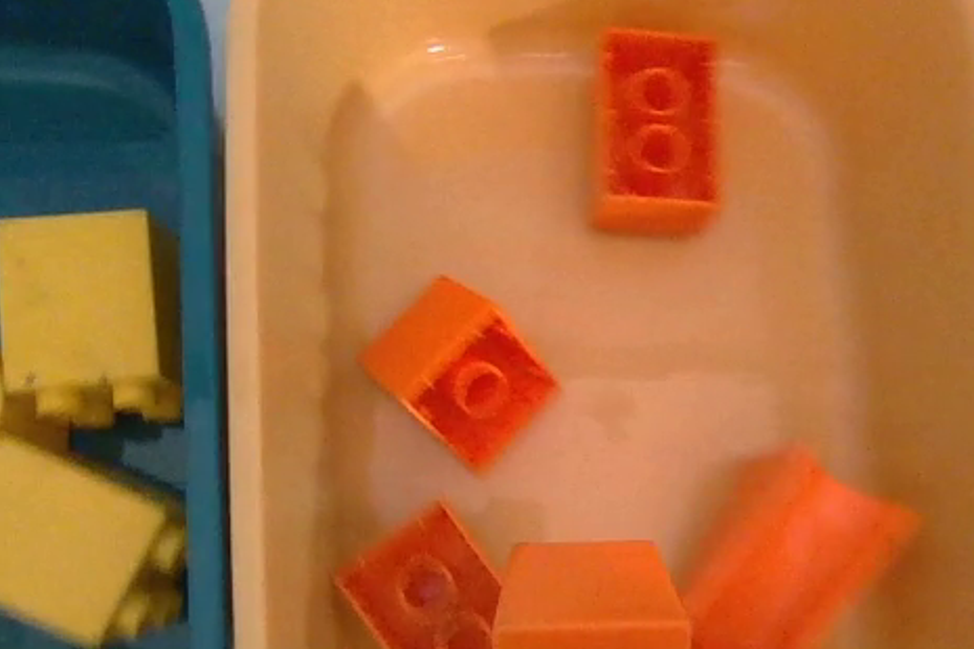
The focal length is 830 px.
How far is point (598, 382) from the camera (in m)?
0.221
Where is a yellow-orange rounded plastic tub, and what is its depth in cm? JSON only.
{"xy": [853, 315], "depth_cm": 22.8}
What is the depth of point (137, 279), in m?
0.180
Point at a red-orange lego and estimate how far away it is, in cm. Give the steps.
Pixel: (656, 185)
Edges: (654, 233), (660, 34)
Apparent span = √((660 - 654)² + (233 - 34)²) = 199 px
Real span ≈ 5.0 cm
Distance from the camera = focal length × real span / apparent span = 830 × 5.0 / 199 = 20.9 cm
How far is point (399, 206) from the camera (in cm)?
21.9
